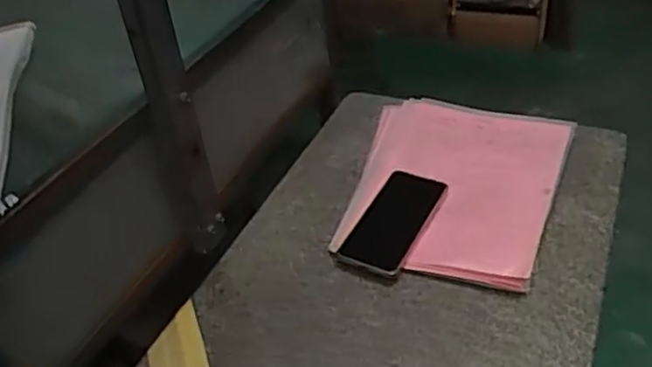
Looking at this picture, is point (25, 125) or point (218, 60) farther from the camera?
point (25, 125)

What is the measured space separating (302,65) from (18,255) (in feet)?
1.64

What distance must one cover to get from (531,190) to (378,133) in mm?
244

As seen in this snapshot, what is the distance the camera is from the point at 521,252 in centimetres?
69.2

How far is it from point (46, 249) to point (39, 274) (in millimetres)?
21

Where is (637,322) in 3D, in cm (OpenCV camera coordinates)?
(62.8, 28.1, 127.2)

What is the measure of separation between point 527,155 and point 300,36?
1.130ft

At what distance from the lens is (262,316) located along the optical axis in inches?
27.20

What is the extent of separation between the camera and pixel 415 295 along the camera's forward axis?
698mm

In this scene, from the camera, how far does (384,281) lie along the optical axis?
710mm

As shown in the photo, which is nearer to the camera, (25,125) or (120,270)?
(120,270)

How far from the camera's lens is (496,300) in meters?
0.68

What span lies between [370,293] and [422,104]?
0.36 metres

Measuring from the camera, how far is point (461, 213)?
2.549 feet

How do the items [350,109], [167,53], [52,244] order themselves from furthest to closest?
[350,109] → [167,53] → [52,244]

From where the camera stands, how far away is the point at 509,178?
802 millimetres

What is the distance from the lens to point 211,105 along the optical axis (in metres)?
0.68

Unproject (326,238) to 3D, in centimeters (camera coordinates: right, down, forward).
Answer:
(0.1, 6.8, 77.8)

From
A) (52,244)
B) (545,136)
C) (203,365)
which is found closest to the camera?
(52,244)

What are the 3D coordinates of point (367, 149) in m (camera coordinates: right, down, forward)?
(0.059, -0.048, 0.902)

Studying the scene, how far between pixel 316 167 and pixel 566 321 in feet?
1.28

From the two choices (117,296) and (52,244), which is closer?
(52,244)

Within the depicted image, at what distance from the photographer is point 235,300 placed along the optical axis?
710 mm
